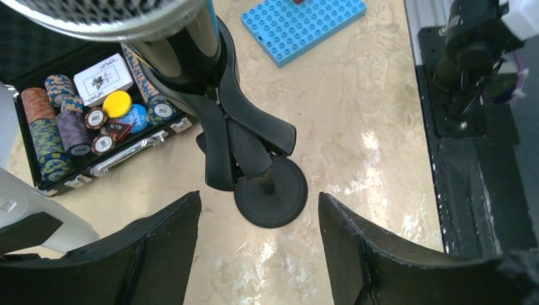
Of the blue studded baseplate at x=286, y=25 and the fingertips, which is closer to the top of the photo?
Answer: The blue studded baseplate at x=286, y=25 is nearer the top of the photo than the fingertips.
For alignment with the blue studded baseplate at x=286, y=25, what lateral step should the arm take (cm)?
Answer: Looks like 3.3 centimeters right.
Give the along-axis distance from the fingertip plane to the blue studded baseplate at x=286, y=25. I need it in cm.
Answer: 40.8 centimeters.
